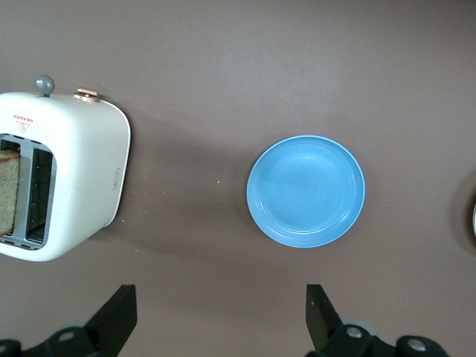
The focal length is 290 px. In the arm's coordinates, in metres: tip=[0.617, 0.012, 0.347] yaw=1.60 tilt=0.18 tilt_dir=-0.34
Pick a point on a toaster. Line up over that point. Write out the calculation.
Toaster: pixel (74, 178)
Where the gripper would land: (247, 165)
Error right in the image ≈ -0.216 m
Error up in the image ≈ 0.015 m, after correcting for the viewing angle (in raw pixels, the point is below the landing spot)
Image right, in the arm's axes = (cos(yaw), sin(yaw)) = (cos(1.60), sin(1.60)) = (-0.029, 1.000)
Image up, in the arm's axes = (-sin(yaw), cos(yaw)) = (-1.000, -0.029)
Move = error right × image right + error up × image up = -0.216 × (-0.029, 1.000) + 0.015 × (-1.000, -0.029) = (-0.009, -0.216) m
New position = tip + move = (0.617, 0.012) + (-0.009, -0.216) = (0.608, -0.204) m
Length of the move = √((-0.009)² + (-0.216)²) = 0.216 m
Already lined up (within 0.02 m)? 0.216 ≥ 0.02, so no
